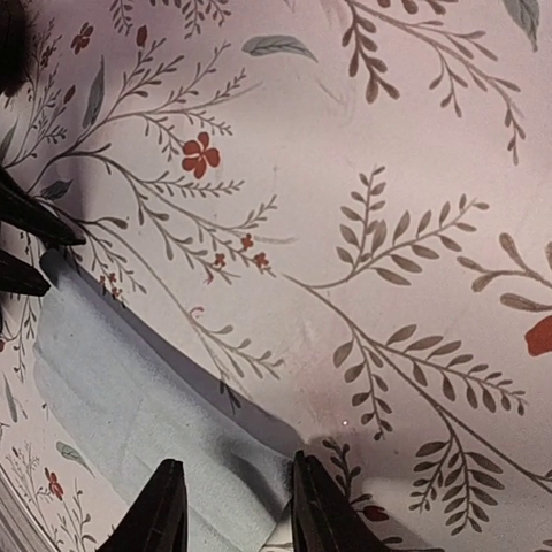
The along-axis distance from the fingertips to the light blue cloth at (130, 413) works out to 4 cm.
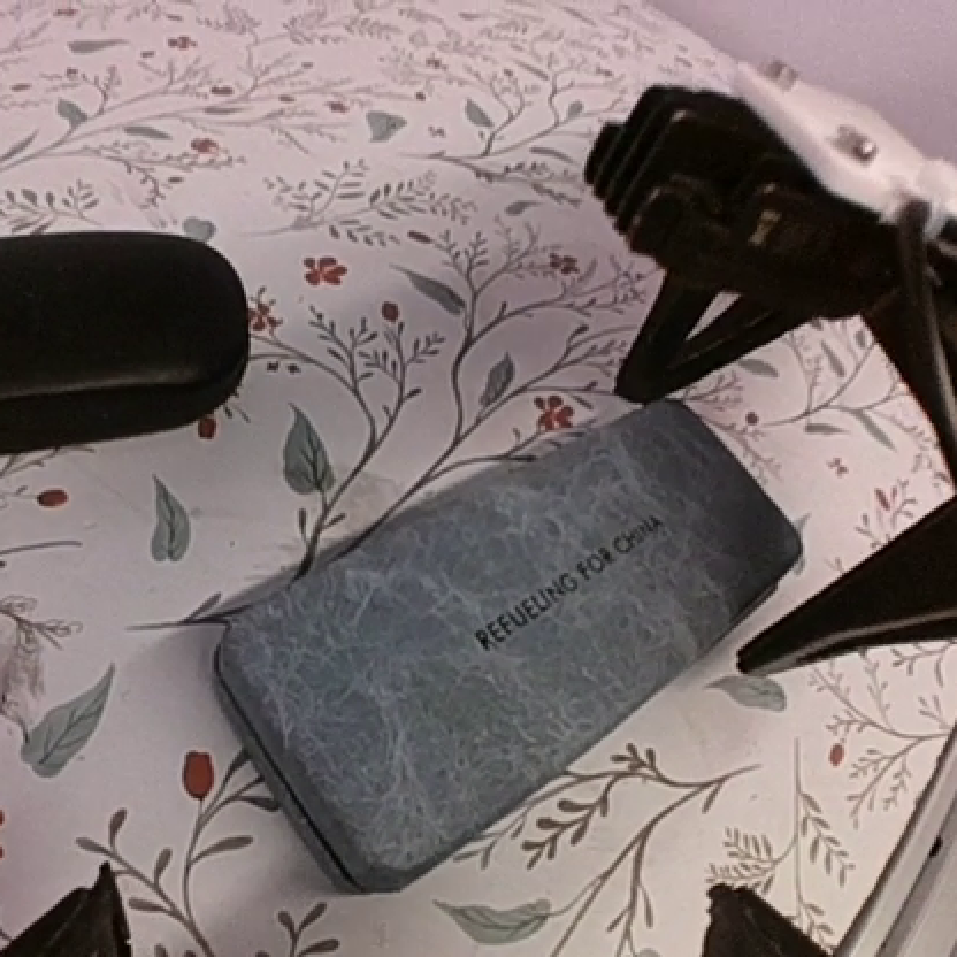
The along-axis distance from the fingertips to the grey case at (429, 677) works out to 7 cm.
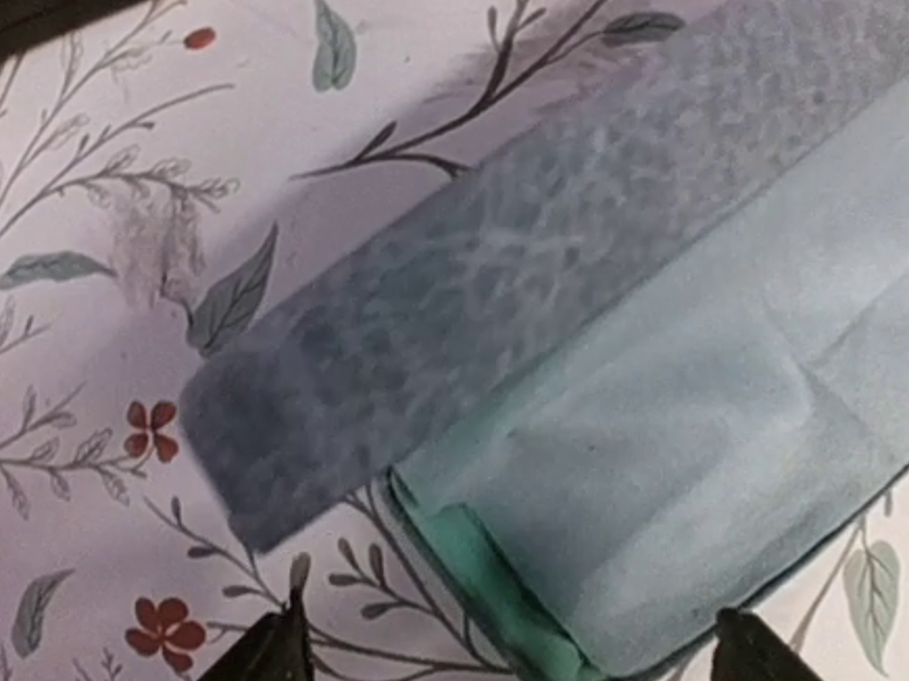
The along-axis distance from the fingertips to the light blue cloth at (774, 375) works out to 5 cm.
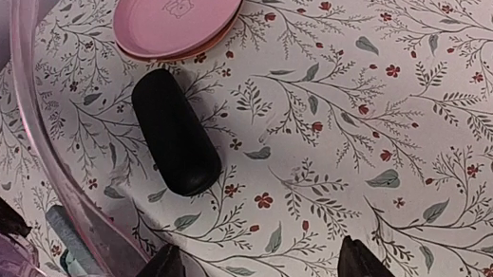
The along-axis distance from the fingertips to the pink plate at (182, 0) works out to 39 cm.
